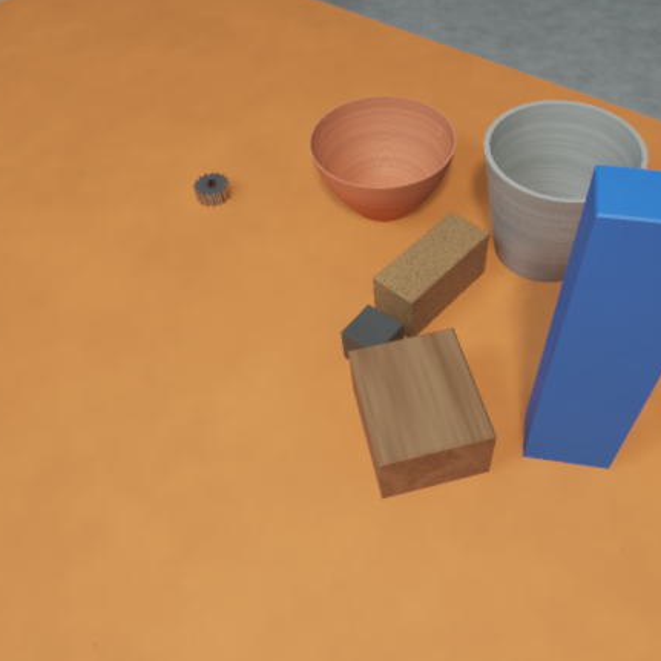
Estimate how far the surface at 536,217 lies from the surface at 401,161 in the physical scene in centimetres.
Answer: 14.4
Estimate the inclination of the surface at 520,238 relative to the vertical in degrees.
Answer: 10
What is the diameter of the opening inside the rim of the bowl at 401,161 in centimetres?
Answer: 9.2
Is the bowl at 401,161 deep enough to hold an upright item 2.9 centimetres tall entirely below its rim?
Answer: yep
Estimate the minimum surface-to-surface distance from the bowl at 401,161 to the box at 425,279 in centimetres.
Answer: 2.2
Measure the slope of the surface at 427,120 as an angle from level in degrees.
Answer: 75
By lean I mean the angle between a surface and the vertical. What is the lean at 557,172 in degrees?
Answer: 10
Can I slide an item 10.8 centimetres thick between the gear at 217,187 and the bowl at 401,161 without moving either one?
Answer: nope
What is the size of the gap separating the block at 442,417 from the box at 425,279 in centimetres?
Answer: 2.5
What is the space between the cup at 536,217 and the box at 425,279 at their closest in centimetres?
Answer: 0.8
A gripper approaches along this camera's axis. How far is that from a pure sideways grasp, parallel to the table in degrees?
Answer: 52
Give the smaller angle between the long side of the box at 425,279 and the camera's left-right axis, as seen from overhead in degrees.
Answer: 45
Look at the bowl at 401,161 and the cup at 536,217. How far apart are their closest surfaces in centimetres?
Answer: 2.6
